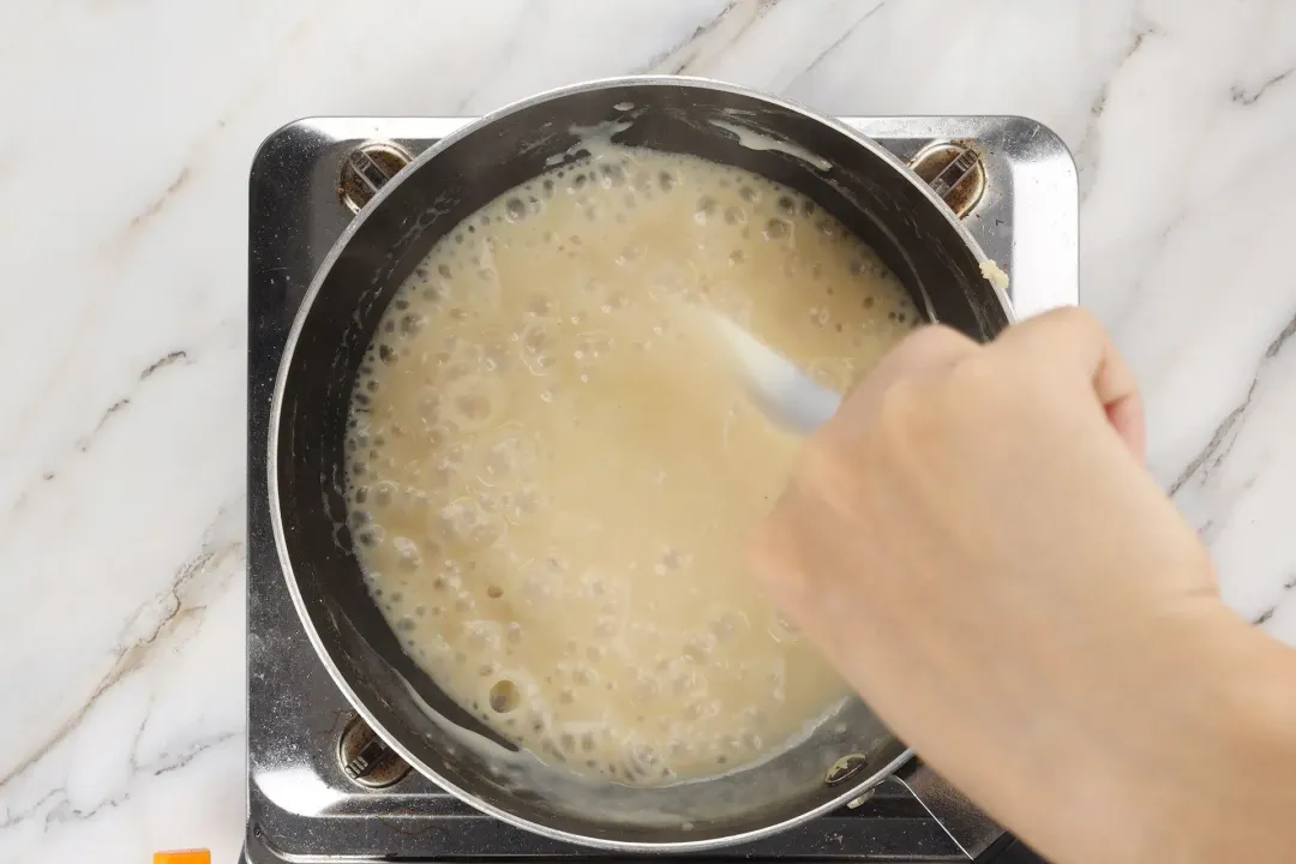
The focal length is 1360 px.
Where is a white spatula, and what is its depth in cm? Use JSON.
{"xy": [777, 381], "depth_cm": 38.4}
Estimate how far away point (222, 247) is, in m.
0.412
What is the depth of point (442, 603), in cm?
38.2
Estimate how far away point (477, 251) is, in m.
0.390
